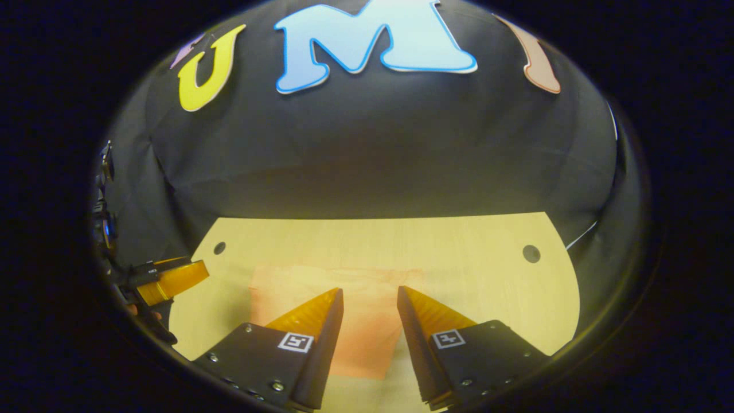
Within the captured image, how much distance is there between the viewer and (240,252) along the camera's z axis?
0.408 m

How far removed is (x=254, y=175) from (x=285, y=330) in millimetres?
452

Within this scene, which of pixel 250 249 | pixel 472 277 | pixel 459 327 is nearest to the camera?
pixel 459 327

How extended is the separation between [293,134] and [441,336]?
40.6cm

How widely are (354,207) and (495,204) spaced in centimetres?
36.6

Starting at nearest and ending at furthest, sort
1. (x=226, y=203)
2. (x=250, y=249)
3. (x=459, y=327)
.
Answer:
(x=459, y=327) → (x=250, y=249) → (x=226, y=203)

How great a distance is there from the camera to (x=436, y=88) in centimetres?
23.2

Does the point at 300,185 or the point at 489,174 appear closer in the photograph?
the point at 489,174

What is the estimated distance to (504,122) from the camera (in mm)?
246

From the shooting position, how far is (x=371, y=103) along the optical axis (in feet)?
0.892

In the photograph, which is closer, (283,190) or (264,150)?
(264,150)

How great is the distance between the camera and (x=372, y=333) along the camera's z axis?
0.792 feet

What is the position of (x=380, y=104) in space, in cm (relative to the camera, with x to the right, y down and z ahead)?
(2.2, -21.2, 27.2)

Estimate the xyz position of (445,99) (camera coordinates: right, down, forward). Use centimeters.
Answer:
(13.7, -22.3, 24.5)

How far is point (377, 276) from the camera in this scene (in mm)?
339

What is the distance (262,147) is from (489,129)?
485 mm

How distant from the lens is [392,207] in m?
0.438

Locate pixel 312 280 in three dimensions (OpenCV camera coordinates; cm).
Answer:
(-11.1, 15.9, 33.8)

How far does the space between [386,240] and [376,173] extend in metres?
0.170

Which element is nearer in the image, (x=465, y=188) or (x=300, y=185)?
(x=465, y=188)

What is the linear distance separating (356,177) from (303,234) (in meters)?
0.218

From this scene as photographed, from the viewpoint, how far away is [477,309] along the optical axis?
0.240 meters

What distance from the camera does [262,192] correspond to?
44.5cm
